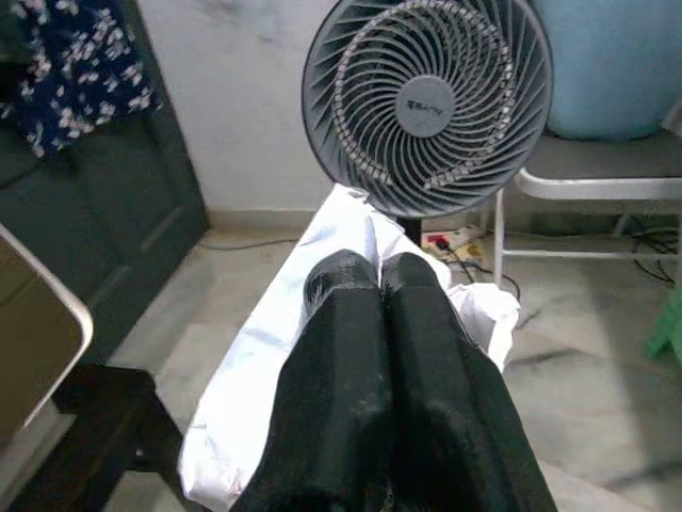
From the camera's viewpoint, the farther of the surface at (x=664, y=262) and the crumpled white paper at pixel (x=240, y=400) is the surface at (x=664, y=262).
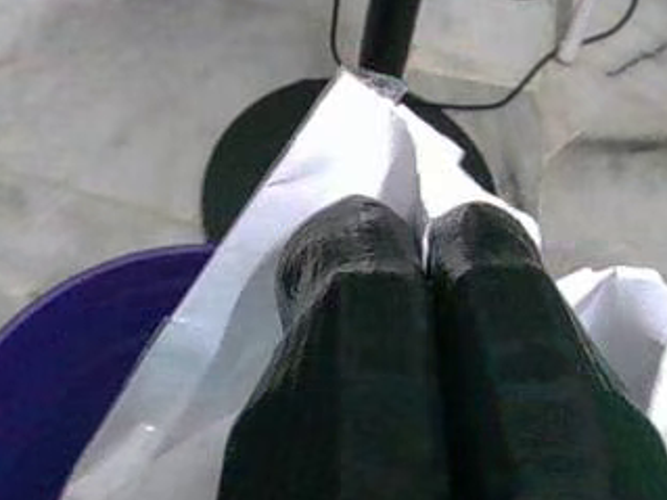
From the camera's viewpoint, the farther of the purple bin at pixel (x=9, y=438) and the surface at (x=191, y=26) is the surface at (x=191, y=26).
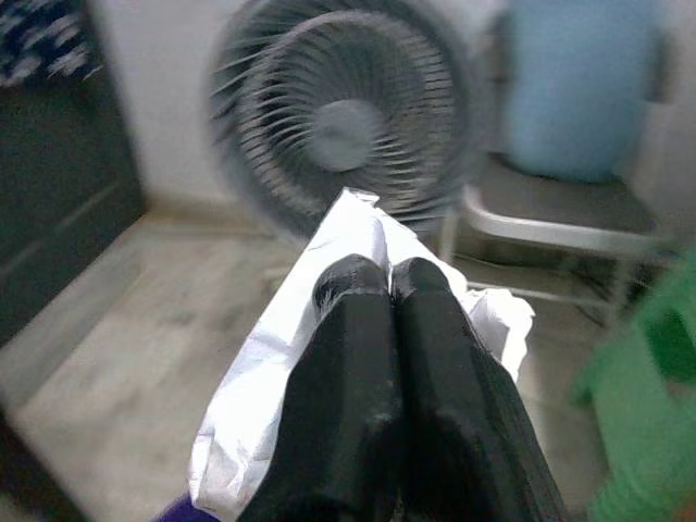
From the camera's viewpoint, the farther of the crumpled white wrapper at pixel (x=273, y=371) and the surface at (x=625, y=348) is the surface at (x=625, y=348).
